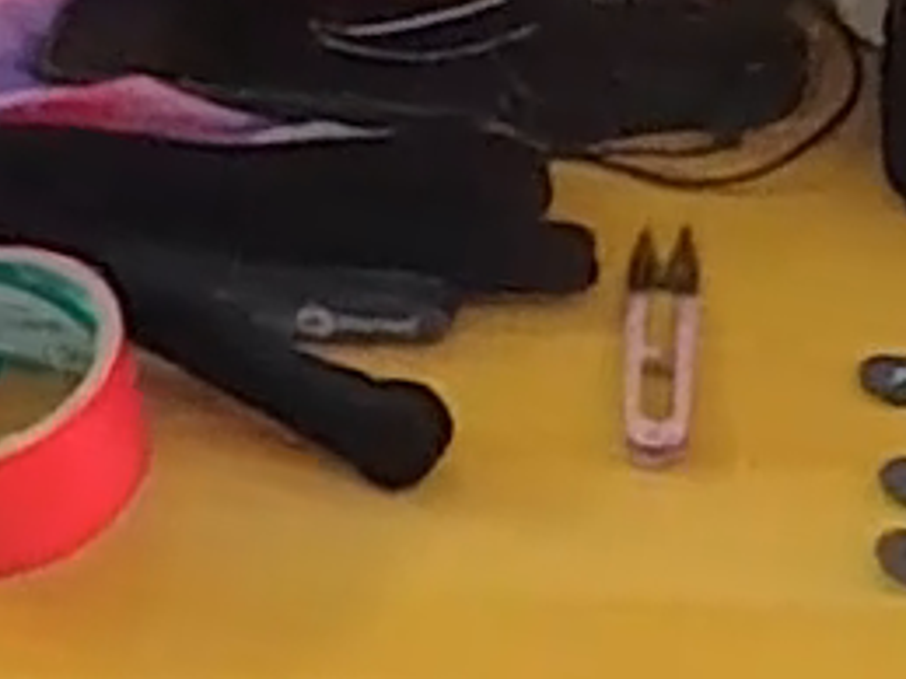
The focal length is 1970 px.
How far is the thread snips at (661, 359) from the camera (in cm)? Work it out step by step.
Endpoints: (655, 232), (649, 462)
Real span ~ 7.2 cm
Span in pixels = sqrt((655 - 649)**2 + (462 - 232)**2) = 230 px
Depth = focal length * real span / span in pixels = 1970 * 7.2 / 230 = 61.7 cm
